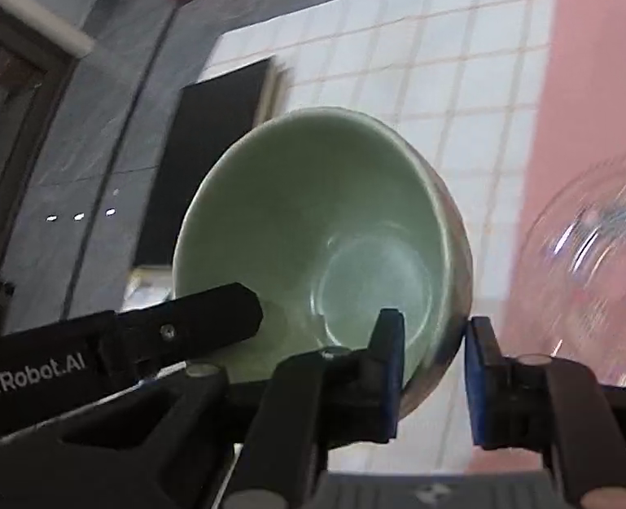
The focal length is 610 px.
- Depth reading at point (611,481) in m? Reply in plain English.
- I'd estimate 0.058 metres.
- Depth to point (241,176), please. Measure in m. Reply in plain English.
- About 0.190 metres.
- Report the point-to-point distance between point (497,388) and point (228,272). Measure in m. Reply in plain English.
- Roughly 0.117 metres.
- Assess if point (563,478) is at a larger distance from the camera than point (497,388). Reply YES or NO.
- NO
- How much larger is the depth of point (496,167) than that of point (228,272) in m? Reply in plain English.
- Point (496,167) is 0.178 metres farther back.
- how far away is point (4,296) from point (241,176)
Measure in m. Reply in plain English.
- Roughly 2.150 metres.
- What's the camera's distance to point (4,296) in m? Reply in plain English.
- Depth: 2.020 metres.
